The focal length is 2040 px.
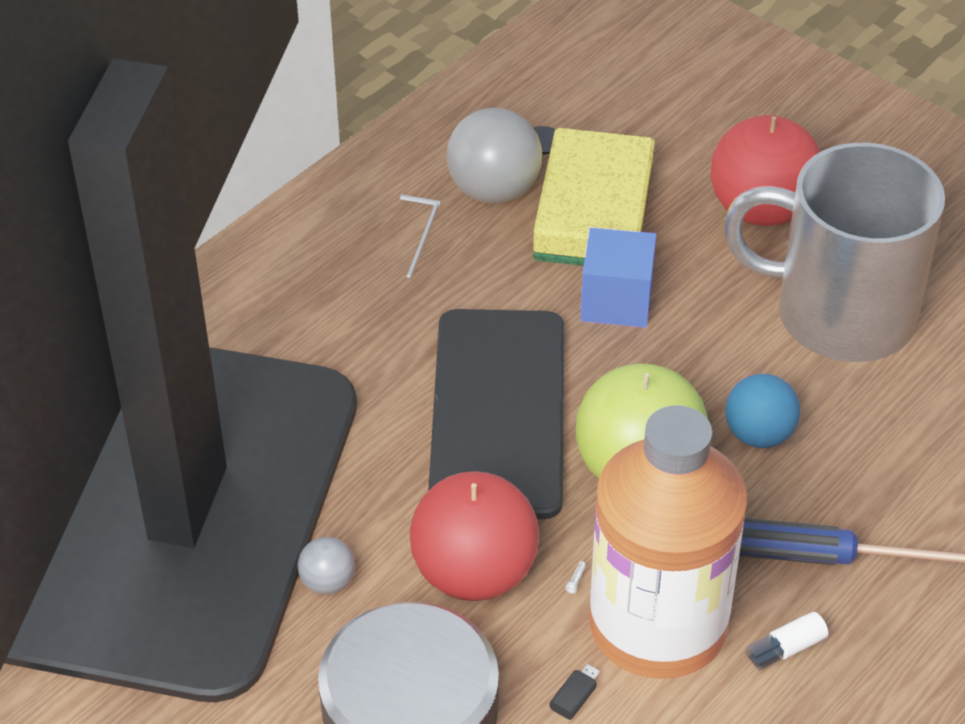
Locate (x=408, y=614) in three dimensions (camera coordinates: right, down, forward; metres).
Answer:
(-0.036, 0.121, 0.984)

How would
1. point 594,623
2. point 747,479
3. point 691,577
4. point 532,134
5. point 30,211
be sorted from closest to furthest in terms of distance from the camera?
point 30,211 → point 691,577 → point 594,623 → point 747,479 → point 532,134

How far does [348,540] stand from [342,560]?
41 millimetres

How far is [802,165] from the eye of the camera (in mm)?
1177

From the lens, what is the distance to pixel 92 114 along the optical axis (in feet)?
2.818

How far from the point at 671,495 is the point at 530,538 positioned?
108mm

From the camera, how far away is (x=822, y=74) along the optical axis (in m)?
1.312

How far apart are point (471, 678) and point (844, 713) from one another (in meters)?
0.183

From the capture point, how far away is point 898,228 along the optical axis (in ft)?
3.794

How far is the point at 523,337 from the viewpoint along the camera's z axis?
1.145m

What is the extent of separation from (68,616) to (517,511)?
0.229 m

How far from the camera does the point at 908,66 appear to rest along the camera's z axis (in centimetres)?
262.7

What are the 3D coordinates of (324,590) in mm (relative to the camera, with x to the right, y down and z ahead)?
(-79, 114, 1020)

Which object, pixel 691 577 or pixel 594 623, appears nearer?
pixel 691 577

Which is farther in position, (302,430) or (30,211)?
(302,430)

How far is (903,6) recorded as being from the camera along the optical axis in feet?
8.897

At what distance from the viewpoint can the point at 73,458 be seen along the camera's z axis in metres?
0.922
